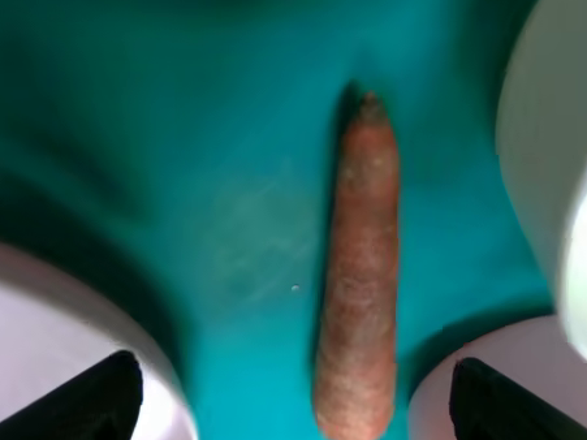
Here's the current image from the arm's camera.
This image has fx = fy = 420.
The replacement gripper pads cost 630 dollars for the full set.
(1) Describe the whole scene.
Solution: An orange carrot lies on a smooth teal surface, with its narrow end toward the top of the photo. Pale, rounded objects sit partly in view at the left and right edges. Two dark gripper fingertips show at the bottom.
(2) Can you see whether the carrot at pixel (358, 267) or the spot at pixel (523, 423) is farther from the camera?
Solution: carrot at pixel (358, 267)
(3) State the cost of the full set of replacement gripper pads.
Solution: 630 dollars
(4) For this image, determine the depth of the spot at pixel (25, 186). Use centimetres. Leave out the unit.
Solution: 10.7
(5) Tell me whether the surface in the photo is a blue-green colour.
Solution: Yes, it is.
